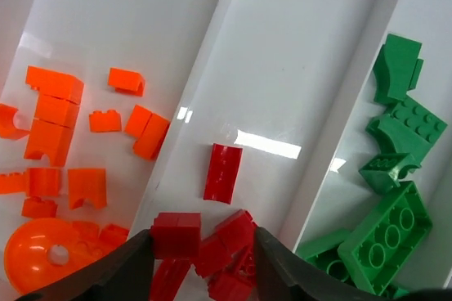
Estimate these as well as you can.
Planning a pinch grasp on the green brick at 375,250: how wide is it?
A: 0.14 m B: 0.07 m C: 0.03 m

C

